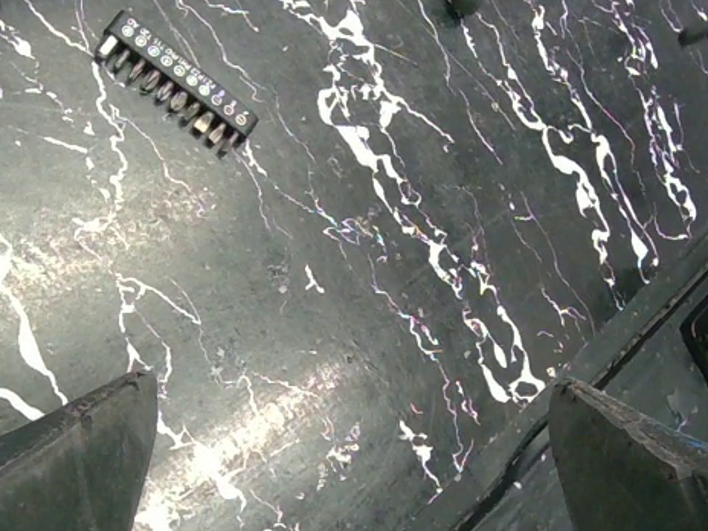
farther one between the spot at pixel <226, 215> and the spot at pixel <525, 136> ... spot at pixel <525, 136>
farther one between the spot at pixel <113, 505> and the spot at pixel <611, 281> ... spot at pixel <611, 281>
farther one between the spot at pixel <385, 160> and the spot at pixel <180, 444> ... spot at pixel <385, 160>
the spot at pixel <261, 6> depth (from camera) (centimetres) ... 35.5
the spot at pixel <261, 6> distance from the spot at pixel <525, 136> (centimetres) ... 18.9
